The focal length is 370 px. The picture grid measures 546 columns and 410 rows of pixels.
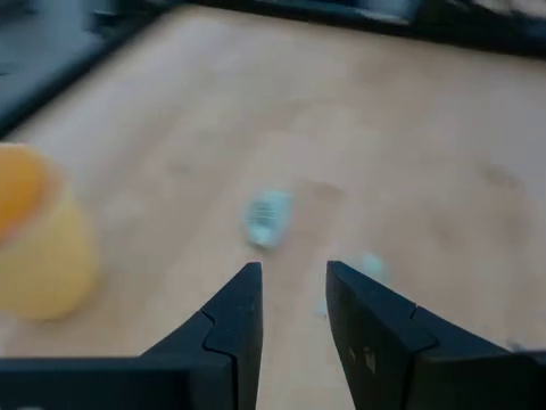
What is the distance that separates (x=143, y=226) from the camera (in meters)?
0.305

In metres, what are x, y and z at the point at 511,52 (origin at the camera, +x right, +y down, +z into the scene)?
(0.288, -0.184, 0.457)

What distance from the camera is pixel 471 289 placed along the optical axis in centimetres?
26.5

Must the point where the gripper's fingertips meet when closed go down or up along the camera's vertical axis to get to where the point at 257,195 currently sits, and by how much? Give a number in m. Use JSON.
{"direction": "up", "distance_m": 0.029}

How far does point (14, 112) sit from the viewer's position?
383 mm

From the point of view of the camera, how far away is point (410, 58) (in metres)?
0.464

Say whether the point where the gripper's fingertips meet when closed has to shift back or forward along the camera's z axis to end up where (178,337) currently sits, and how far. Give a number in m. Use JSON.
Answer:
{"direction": "back", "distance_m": 0.047}

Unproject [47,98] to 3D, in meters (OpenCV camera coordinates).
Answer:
(-0.259, -0.122, 0.409)

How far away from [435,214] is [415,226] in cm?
2.1

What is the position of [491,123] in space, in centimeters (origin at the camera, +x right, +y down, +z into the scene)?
(22.2, -8.2, 38.2)

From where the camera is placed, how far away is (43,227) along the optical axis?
7.37 inches

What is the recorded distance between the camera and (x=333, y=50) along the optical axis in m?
0.481

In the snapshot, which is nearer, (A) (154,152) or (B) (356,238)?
(B) (356,238)

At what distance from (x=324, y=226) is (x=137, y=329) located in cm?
16.1

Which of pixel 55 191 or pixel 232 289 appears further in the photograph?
pixel 55 191

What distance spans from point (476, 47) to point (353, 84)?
0.175 meters

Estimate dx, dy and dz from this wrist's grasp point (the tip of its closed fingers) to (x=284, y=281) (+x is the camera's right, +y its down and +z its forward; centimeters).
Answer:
(0.3, 3.6, 16.0)

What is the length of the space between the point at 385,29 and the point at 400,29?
0.020 meters

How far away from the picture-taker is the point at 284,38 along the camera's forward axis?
19.84 inches

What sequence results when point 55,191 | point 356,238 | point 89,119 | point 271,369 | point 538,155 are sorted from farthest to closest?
point 89,119 → point 538,155 → point 356,238 → point 271,369 → point 55,191

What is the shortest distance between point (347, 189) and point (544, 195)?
6.50 inches

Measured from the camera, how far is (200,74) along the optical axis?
0.451 metres

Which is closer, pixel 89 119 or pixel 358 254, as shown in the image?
pixel 358 254

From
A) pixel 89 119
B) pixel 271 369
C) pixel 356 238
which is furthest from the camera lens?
pixel 89 119

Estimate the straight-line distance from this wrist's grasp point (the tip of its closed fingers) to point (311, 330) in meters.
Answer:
0.153

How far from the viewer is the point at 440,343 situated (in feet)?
0.201

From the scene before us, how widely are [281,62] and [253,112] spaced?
10.7 centimetres
